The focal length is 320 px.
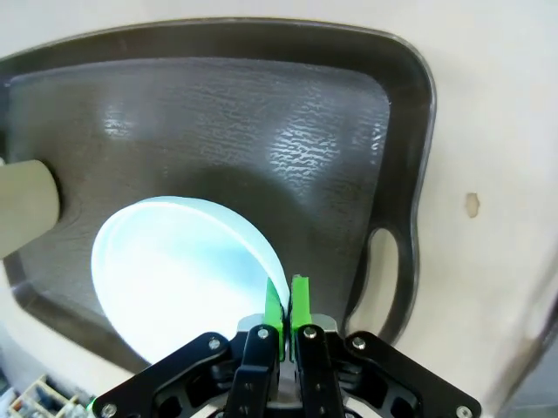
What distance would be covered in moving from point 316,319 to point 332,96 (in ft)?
0.385

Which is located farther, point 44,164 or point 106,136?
point 44,164

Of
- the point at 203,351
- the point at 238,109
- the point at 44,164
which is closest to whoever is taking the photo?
the point at 203,351

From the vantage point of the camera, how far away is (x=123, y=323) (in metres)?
0.166

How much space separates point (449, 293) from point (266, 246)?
13.8 cm

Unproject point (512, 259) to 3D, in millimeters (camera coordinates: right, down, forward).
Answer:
(156, 30, 171)

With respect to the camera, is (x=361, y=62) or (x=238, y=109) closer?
(x=361, y=62)

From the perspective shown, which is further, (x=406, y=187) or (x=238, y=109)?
(x=238, y=109)

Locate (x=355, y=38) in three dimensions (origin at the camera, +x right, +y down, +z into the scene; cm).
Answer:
(3.6, -8.4, 13.3)

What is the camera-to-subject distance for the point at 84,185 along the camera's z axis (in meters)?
0.224

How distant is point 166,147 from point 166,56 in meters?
0.061

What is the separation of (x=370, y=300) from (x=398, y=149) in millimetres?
103

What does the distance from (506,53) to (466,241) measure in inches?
4.73

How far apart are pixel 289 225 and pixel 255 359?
0.362 feet

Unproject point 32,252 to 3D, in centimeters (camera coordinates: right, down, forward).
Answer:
(-27.5, 4.2, 27.5)

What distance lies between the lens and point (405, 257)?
0.158m

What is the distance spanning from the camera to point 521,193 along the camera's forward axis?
158mm

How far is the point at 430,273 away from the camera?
188 millimetres

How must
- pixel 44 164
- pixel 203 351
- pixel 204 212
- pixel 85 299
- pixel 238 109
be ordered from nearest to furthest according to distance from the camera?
pixel 203 351 → pixel 204 212 → pixel 238 109 → pixel 44 164 → pixel 85 299

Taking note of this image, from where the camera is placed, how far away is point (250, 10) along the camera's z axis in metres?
0.159

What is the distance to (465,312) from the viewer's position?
0.627 feet

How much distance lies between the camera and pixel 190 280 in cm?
17.0

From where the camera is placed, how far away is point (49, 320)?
0.279 meters
